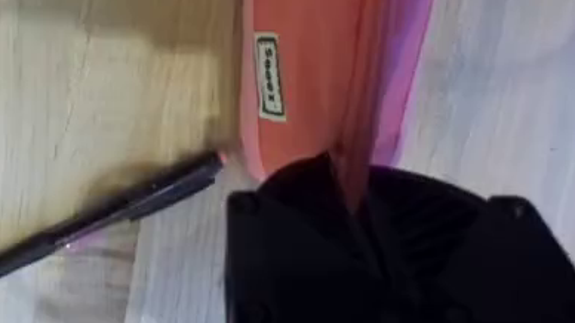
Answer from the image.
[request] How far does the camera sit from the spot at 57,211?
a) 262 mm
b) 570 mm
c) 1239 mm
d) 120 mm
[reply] a) 262 mm
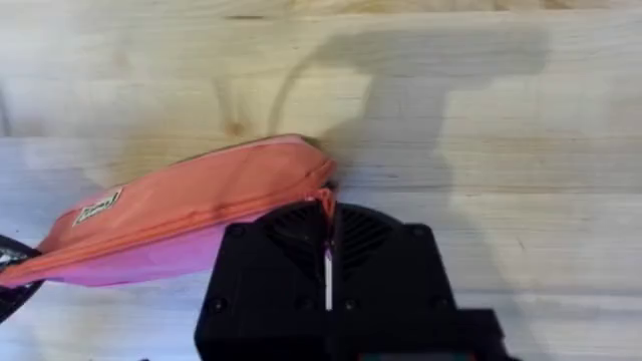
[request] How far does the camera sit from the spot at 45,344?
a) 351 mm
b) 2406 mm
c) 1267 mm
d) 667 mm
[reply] a) 351 mm
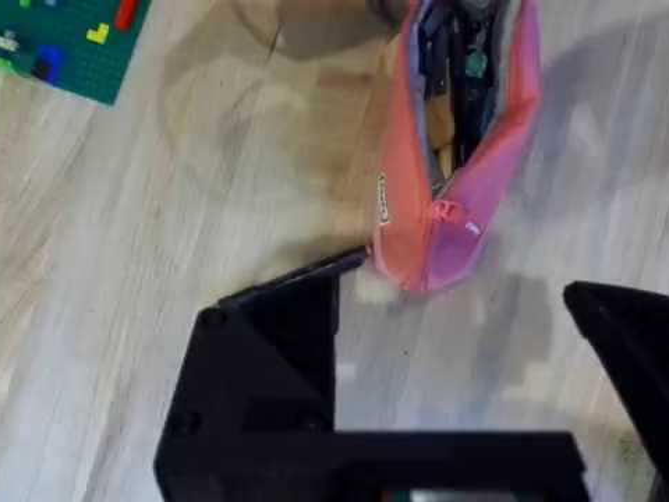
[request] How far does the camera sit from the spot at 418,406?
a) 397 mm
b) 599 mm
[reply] a) 397 mm
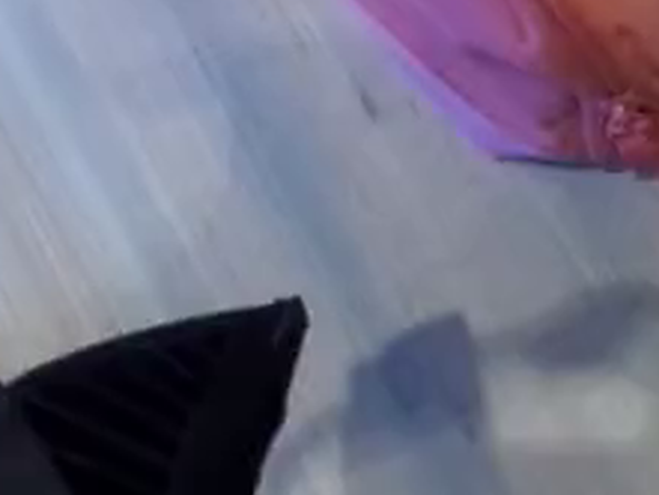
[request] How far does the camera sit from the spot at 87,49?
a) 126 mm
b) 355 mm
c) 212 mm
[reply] b) 355 mm
